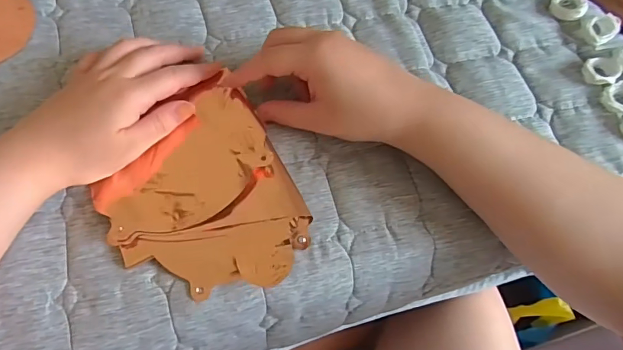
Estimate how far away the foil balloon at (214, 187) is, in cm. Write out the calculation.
Endpoints: (175, 95), (279, 283)
Physical size ≈ 15.8 cm
Size in pixels = √((279 - 175)² + (283 - 95)²) = 215 px
Focal length ≈ 430 px
Distance from the camera = focal length × physical size / size in pixels = 430 × 15.8 / 215 = 31.6 cm
